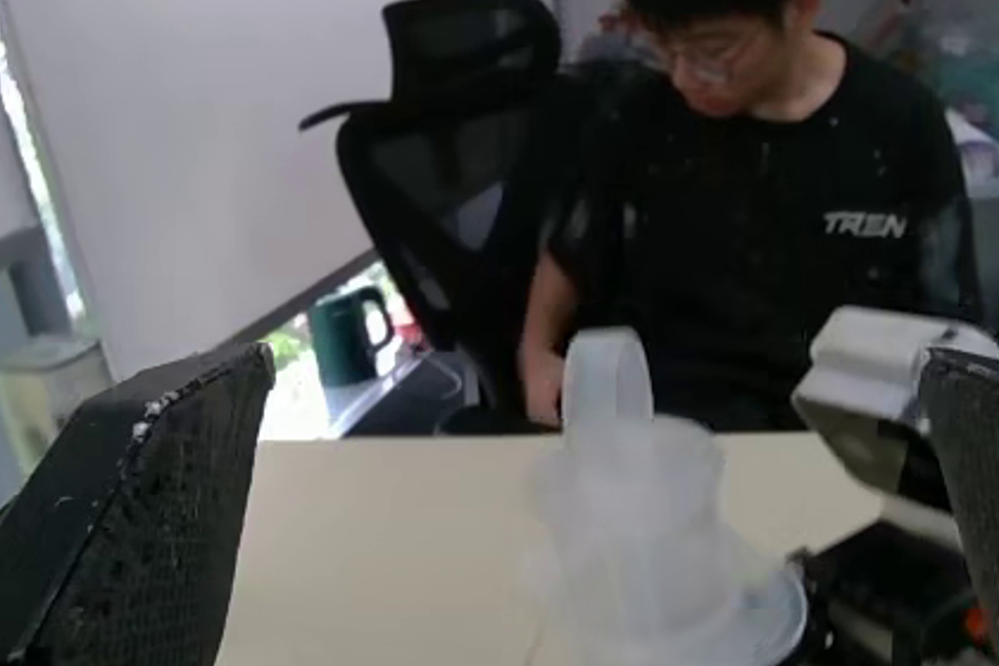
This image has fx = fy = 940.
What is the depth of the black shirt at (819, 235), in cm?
97.1
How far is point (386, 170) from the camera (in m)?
1.100
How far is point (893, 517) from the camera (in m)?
0.236
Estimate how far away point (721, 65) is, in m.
0.888
